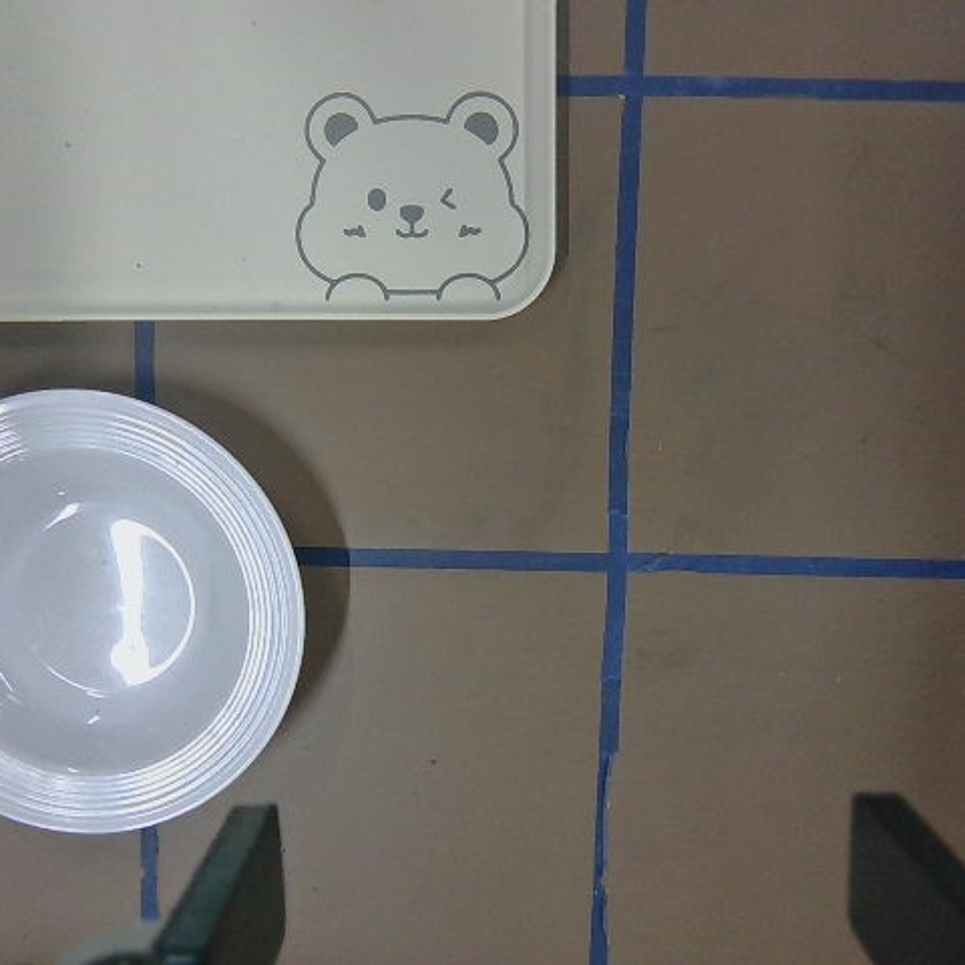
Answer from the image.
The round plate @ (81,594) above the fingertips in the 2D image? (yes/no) Yes
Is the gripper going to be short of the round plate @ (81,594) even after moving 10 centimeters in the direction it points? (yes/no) Yes
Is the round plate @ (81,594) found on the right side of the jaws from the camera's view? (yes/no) No
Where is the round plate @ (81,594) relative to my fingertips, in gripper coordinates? Left: 22.7 centimeters, then down: 3.0 centimeters, then forward: 32.5 centimeters
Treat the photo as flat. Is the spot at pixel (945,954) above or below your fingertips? Below
